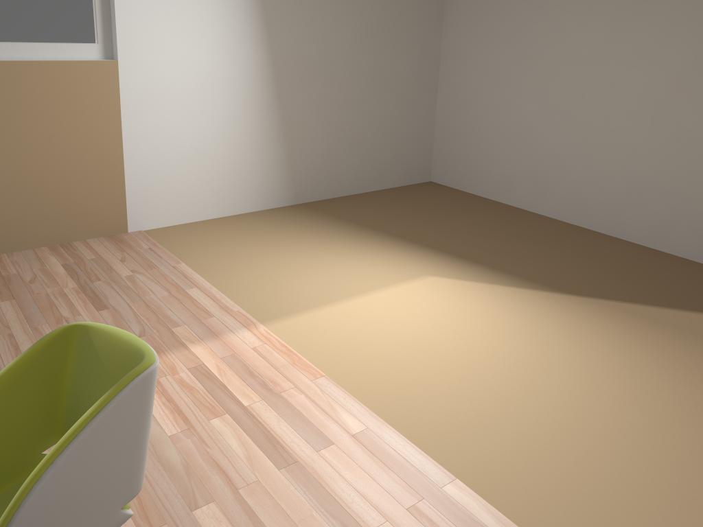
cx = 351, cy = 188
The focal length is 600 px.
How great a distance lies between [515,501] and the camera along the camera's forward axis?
84.1 inches

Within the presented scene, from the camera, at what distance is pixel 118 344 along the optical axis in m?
1.54

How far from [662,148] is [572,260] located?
1135 mm

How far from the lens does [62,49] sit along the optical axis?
164 inches

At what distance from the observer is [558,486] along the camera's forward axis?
222 cm

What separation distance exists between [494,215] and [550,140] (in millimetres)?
834

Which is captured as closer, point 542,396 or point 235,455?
point 235,455

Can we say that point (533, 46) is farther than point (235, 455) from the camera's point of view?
Yes

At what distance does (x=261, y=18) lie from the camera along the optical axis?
4.94 metres

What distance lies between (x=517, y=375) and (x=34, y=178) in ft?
11.1

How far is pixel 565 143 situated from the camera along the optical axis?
5.28 metres

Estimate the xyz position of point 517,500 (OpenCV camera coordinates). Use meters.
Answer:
(0.59, 1.10, 2.14)

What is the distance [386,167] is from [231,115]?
1.85m

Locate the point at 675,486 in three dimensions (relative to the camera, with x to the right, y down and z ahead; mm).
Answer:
(1202, 1103, 2240)

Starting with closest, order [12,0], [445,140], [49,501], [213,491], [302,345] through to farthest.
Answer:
1. [49,501]
2. [213,491]
3. [302,345]
4. [12,0]
5. [445,140]

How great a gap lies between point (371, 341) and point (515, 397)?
80cm

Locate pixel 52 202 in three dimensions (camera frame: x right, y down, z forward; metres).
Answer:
(-2.12, 0.10, 4.28)

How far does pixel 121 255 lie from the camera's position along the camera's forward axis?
421 cm

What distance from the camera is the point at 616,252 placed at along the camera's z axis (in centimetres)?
466

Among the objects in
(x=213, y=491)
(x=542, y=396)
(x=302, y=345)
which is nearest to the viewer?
(x=213, y=491)

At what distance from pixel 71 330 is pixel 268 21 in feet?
12.5

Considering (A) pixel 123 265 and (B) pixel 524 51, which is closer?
(A) pixel 123 265

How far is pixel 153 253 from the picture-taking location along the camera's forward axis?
14.0 ft
